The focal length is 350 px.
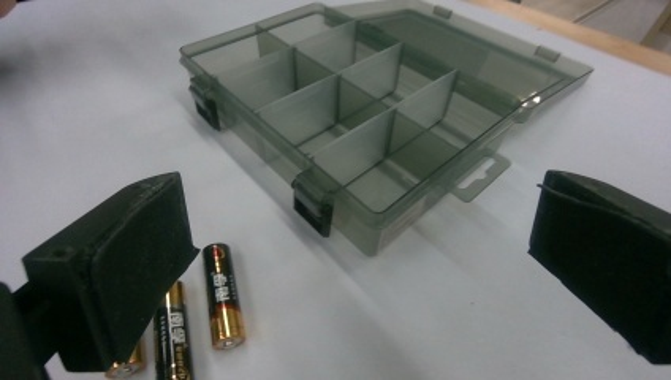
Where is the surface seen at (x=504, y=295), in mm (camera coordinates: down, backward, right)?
(52, -170, 84)

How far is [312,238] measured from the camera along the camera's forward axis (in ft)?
0.623

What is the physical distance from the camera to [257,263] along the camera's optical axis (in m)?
0.180

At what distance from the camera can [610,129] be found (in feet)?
0.836

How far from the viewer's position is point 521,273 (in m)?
0.178

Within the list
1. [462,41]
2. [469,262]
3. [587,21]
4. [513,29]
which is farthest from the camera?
[587,21]

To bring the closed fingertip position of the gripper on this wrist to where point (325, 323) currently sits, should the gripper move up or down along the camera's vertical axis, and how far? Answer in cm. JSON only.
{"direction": "down", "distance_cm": 5.6}

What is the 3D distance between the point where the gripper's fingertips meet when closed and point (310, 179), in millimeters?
65

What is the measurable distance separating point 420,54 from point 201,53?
0.155 metres

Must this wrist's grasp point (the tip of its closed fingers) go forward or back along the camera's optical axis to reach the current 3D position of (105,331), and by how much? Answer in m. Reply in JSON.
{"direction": "back", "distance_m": 0.054}

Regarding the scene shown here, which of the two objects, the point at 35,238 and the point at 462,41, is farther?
the point at 462,41

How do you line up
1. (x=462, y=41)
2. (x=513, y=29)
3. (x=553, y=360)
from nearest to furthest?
(x=553, y=360) < (x=462, y=41) < (x=513, y=29)

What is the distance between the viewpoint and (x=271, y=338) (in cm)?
15.6

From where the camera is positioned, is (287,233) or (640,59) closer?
(287,233)

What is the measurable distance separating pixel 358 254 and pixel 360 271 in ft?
0.033

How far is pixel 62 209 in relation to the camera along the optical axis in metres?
0.200

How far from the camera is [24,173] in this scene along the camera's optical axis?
217 mm

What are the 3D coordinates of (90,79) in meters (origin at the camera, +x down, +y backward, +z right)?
(-0.092, -0.285, -0.204)

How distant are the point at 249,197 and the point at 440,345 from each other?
5.15 inches

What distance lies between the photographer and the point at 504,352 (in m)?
0.152

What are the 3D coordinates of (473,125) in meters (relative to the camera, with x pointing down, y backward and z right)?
(-0.047, -0.251, 0.102)

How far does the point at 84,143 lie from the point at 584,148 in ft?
1.146

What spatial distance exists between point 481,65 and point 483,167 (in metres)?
0.170

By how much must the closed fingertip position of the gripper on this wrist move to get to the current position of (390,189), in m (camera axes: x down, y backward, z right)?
(-0.007, -0.102, 0.025)

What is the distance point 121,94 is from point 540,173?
1.039ft

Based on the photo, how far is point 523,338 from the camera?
15.6 centimetres

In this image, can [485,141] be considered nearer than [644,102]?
Yes
